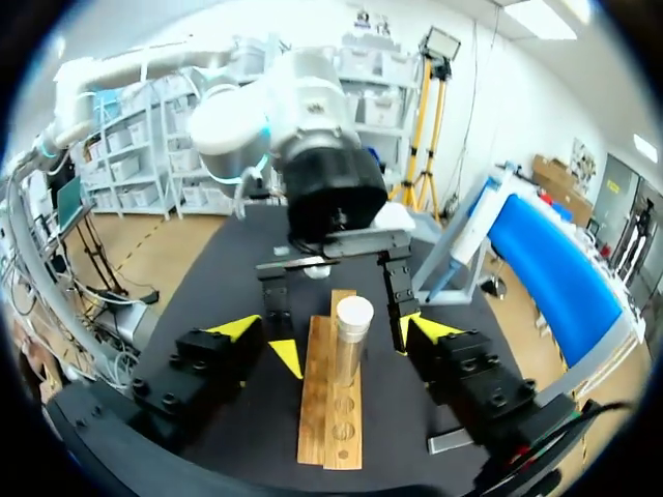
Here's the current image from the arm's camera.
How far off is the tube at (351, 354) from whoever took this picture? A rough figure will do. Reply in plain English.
About 15 centimeters.
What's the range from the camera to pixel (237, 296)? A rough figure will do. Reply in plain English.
Around 39 centimeters.
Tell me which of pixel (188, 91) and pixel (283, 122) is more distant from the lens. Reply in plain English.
Pixel (188, 91), it's more distant.
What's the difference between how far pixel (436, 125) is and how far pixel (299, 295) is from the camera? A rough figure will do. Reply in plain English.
117 centimeters.
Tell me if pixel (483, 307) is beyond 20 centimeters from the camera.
Yes.
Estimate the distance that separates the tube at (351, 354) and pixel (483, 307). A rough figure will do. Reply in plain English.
My estimate is 40 centimeters.
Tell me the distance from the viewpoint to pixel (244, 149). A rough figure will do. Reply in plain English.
It's roughly 23 centimeters from the lens.
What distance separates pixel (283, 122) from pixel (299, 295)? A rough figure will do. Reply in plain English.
Around 31 centimeters.
